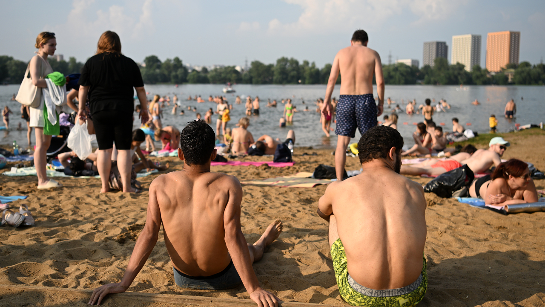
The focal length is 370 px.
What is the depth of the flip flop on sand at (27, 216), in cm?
351.4
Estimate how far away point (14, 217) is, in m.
3.44
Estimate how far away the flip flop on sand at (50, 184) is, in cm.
490.6
